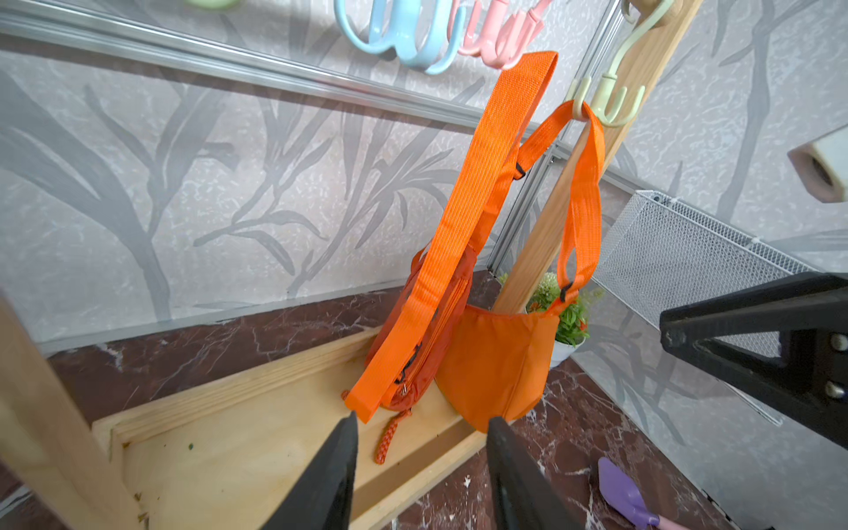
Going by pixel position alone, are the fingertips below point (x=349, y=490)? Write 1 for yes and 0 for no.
0.

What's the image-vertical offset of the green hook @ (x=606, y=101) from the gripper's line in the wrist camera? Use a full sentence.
Relative to where the jaws point in the wrist view, the green hook @ (x=606, y=101) is 89 mm up.

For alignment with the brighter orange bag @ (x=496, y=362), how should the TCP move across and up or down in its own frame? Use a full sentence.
The alignment correction needed for the brighter orange bag @ (x=496, y=362) in the gripper's own frame is 110 mm right and 233 mm down.

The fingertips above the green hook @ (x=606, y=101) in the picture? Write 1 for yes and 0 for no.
0.

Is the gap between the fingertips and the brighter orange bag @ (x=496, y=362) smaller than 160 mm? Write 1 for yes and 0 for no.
0

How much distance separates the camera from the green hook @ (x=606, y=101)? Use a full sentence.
The range from the camera to the green hook @ (x=606, y=101) is 319 mm.

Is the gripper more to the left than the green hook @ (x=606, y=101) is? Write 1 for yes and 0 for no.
1

